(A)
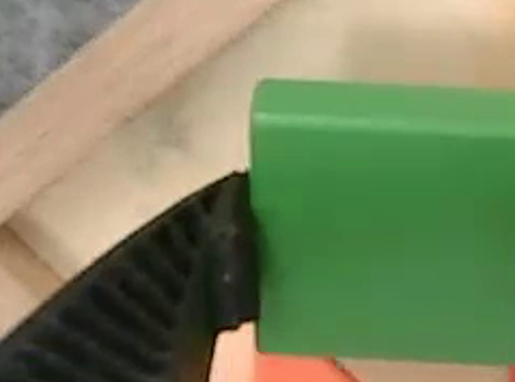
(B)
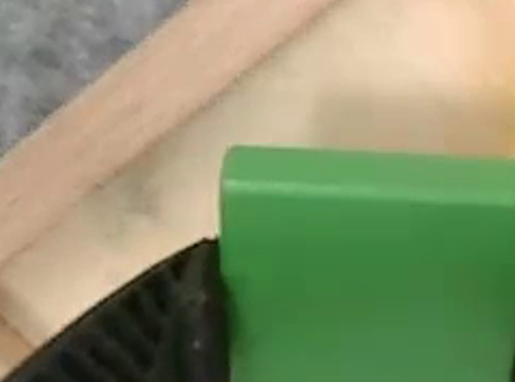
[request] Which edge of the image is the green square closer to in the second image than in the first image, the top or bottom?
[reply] Bottom
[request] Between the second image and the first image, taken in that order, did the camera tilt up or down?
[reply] Down
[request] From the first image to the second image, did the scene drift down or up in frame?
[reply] Down
